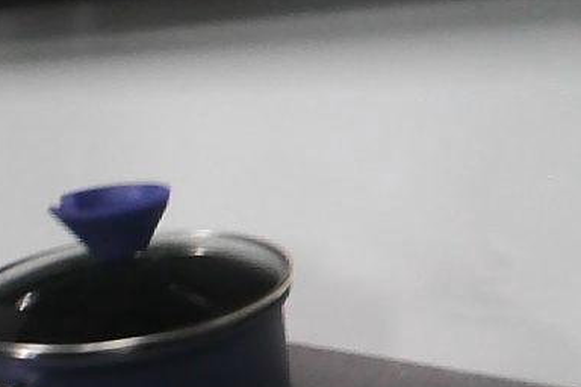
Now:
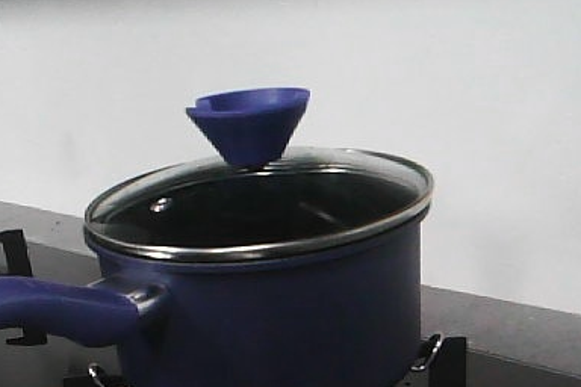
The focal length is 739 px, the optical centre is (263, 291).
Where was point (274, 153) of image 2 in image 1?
[140, 245]
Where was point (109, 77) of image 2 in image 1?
out of view
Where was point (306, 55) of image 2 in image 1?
[179, 129]
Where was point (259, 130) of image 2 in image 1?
[123, 227]
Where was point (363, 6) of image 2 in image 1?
[230, 85]
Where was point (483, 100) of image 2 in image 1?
[345, 172]
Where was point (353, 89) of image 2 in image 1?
[225, 162]
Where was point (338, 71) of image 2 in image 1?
[210, 145]
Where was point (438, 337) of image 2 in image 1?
out of view
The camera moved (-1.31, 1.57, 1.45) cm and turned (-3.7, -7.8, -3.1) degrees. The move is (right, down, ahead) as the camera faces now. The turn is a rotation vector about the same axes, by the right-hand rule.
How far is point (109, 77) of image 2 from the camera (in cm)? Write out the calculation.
Same point in image 1: out of view, so can't triangulate
Depth by eye ~ 80.3 cm
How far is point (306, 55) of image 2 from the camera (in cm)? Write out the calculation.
Same point in image 1: (179, 129)
Lens distortion: small
Without the rotation = (179, 129) rotated by (3.7, 7.8, 3.1) degrees = (290, 78)
Shift in y = 78 - 55 = 23 px
Pixels from centre = 78 - 291 = -213 px
Depth = (focal length * move down - pixels from centre * move ahead) / shift = (739 * 1.57 - (-213) * 1.45) / 23 = (1160.23 - (-308.85)) / 23 = 1469.08 / 23 = 63.9 cm
